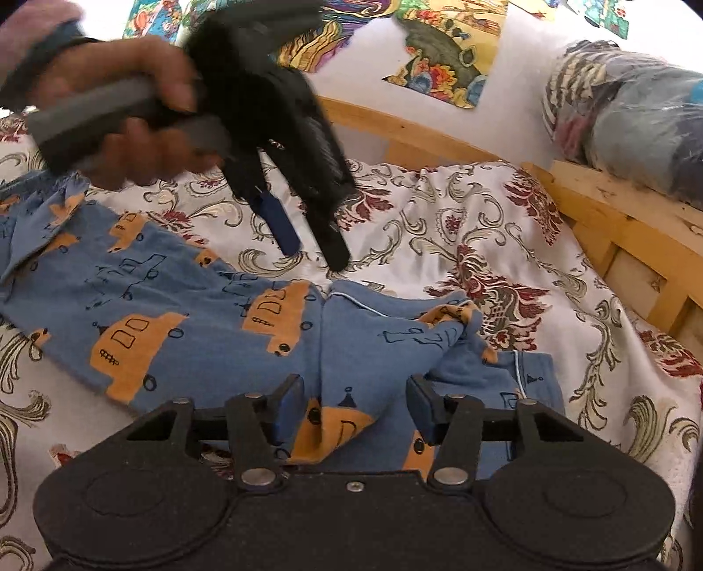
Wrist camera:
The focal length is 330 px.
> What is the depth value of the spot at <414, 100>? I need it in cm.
68.7
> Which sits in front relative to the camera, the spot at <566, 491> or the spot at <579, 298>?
spot at <566, 491>
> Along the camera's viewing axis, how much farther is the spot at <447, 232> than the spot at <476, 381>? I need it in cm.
24.6
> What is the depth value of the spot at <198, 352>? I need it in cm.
17.5
